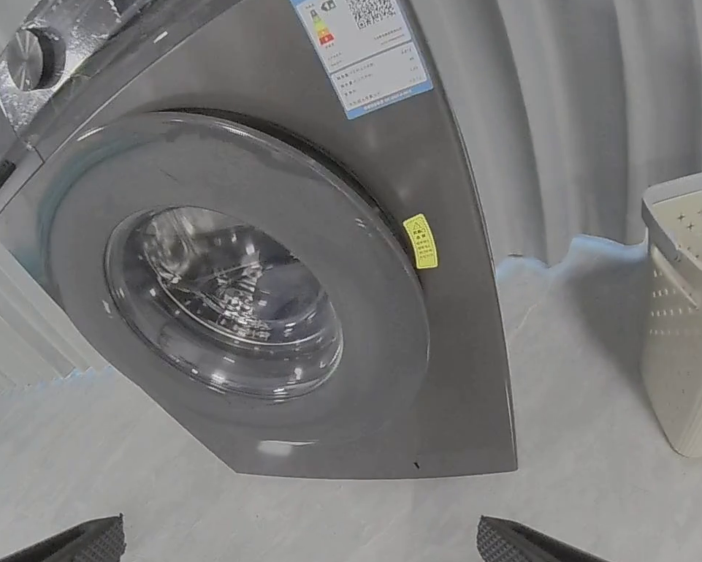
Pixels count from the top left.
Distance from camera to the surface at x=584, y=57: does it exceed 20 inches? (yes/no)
Yes.

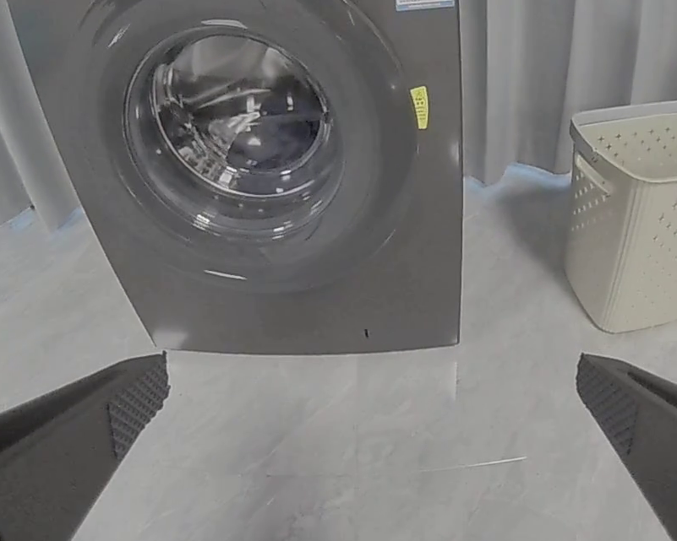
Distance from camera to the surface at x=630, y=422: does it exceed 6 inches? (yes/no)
No.

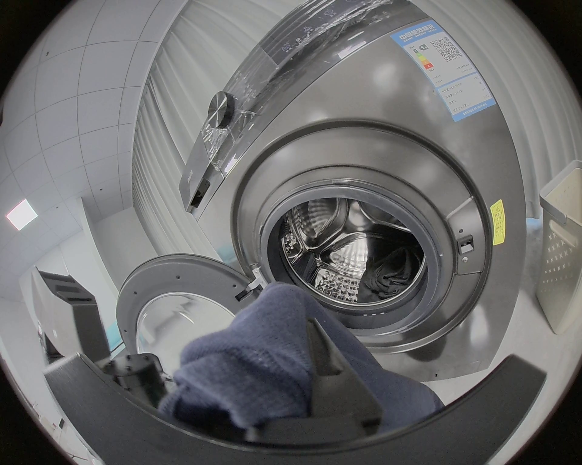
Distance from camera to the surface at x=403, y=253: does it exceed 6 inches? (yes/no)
Yes.

